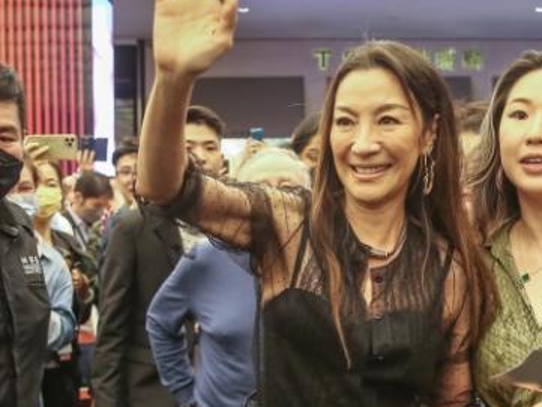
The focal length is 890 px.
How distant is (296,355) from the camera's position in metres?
1.59

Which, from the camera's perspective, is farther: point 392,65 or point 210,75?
point 210,75

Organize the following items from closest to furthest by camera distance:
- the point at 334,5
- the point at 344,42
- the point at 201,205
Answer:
the point at 201,205 → the point at 334,5 → the point at 344,42

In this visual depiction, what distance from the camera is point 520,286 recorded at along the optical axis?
1.72m

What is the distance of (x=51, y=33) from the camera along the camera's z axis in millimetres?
9133

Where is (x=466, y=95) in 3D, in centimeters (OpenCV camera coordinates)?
(314, -171, 1433)

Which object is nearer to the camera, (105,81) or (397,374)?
(397,374)

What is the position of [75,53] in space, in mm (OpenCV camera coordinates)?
(-1914, -1460, 9201)

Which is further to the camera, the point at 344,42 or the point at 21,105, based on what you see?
the point at 344,42

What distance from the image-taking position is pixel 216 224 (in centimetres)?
161

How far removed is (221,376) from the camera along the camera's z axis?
8.22 feet

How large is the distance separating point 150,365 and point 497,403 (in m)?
1.68

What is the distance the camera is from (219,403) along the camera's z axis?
248 centimetres

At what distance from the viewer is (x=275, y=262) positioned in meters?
1.65

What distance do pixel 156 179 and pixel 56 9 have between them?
319 inches

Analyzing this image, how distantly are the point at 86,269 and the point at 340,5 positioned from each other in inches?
326

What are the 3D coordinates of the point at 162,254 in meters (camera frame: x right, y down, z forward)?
(-0.37, 0.18, 3.14)

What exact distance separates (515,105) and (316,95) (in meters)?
13.0

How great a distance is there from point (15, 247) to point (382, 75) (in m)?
1.00

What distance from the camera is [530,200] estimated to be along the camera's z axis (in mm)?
1796

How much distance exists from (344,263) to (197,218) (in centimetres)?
28

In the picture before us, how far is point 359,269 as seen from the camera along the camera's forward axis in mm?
1643

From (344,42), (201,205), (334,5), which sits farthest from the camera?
(344,42)
